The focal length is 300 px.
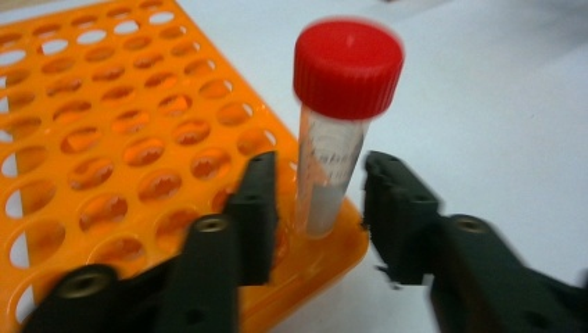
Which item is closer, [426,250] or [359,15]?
[426,250]

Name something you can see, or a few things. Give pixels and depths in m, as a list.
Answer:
- orange rack (104,139): 0.139 m
- red-capped tube (330,167): 0.074 m

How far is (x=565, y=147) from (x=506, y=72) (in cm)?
8.3

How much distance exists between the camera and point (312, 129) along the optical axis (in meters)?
0.066

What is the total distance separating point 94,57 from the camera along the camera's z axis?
18.0 centimetres

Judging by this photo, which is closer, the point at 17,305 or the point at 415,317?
the point at 17,305

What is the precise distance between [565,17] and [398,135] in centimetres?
26.6

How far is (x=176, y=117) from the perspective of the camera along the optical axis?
14.8 centimetres

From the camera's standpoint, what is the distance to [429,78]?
0.247m

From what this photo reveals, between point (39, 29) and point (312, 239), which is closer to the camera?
point (312, 239)

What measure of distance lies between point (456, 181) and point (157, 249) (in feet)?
0.561

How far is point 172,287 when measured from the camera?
52mm

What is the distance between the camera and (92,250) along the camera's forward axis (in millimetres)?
107

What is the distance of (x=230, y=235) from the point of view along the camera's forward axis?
6.6 centimetres

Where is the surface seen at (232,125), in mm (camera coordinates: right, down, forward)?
(-30, -20, 146)

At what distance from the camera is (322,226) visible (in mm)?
104

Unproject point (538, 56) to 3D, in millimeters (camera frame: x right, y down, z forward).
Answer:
(220, -100, 269)

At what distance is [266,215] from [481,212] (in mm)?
154
